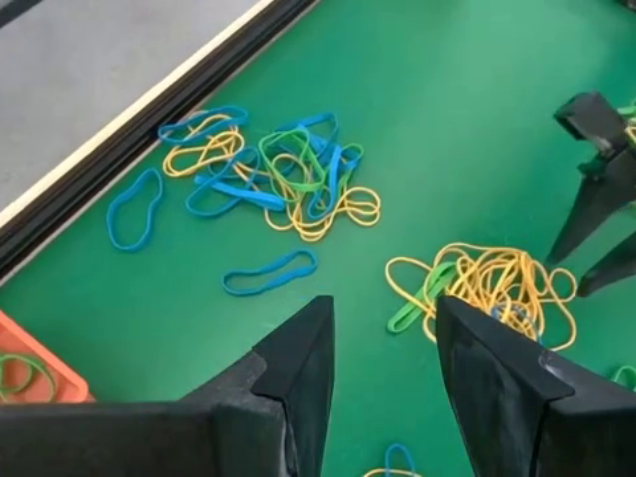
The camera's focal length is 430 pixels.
Input: Assess if the surface at column 253, row 391 is at a larger distance from the camera than the surface at column 451, row 121.
Output: no
Input: the camera and the surface at column 223, row 97 more than 0.7 m apart?
Output: no
Input: whats closer to the camera the surface at column 577, row 347 or the surface at column 455, row 62
Output: the surface at column 577, row 347
Input: Estimate depth: the surface at column 183, row 372.
Output: 0.320 m
